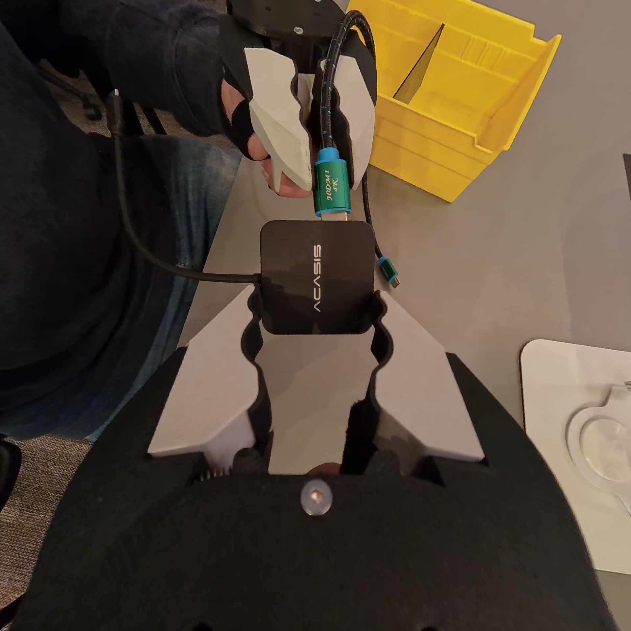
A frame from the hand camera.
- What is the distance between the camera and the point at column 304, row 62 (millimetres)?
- about 173 millimetres
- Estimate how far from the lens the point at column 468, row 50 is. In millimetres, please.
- about 375 millimetres
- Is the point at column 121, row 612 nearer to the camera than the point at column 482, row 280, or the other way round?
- the point at column 121, row 612
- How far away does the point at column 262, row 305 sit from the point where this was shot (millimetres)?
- about 140 millimetres
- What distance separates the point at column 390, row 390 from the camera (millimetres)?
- about 76 millimetres
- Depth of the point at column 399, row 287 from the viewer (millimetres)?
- about 342 millimetres
